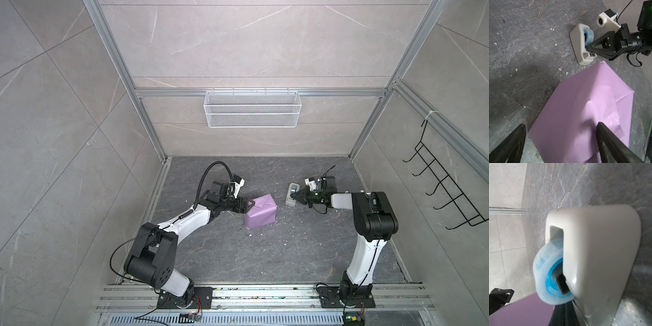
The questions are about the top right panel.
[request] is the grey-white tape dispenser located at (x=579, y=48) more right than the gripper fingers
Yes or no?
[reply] yes
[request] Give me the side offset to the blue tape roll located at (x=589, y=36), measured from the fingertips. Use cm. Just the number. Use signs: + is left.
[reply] -9.0
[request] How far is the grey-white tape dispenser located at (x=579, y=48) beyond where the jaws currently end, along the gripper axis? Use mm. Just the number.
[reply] 235
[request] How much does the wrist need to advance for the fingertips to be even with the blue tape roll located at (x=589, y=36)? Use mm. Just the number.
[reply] 235
